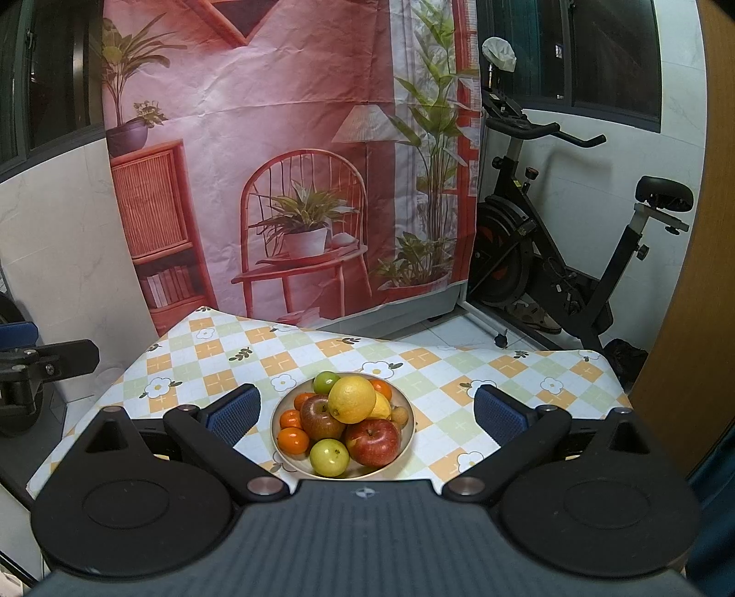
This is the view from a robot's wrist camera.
Prompt: which is nearer, the chequered tablecloth near (220,362) or the pink printed backdrop near (294,161)
Response: chequered tablecloth

Prompt: which is nearer, the yellow lemon near (351,398) or the exercise bike near (587,295)
Response: yellow lemon

Prompt: which is nearer, the surface at (535,444) or the surface at (290,304)
Response: surface at (535,444)

Prompt: which is nearer, the surface at (438,191) or the surface at (117,64)
Response: surface at (117,64)

Prompt: which is nearer, the surface at (462,139) or the surface at (634,227)
Response: surface at (634,227)

Prompt: I'd like the distance from the camera to the surface at (604,125). Measure in mm.
Response: 987

Prompt: Using depth, how far is the chequered tablecloth near (220,362) from the surface at (535,444)? Measure in mm.
Response: 617

Prompt: How far apart are the pink printed backdrop near (294,161) and the exercise bike near (587,295) in real space, point to point? Measure in mm.
Response: 1087

